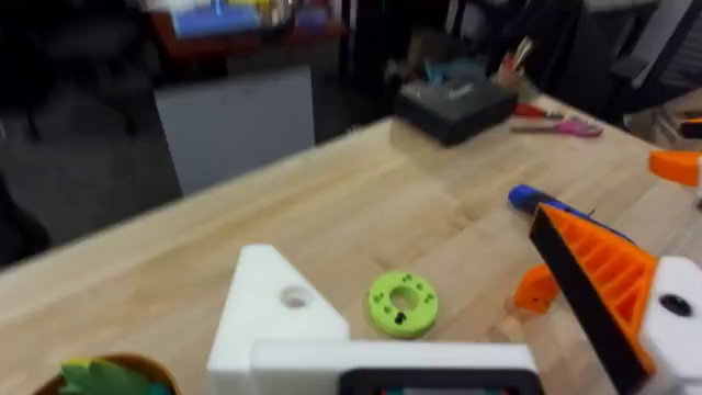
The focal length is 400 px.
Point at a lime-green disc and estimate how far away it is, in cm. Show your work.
Location: (406, 319)
Opposite edges: (369, 305), (438, 305)
Size in the image = 438 - 369 = 69 px
Physical size ≈ 8.6 cm
Depth = focal length × physical size / size in the image = 400 × 8.6 / 69 = 49.9 cm
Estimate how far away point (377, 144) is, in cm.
79.2
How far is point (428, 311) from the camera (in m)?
0.487
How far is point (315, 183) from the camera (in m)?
0.692
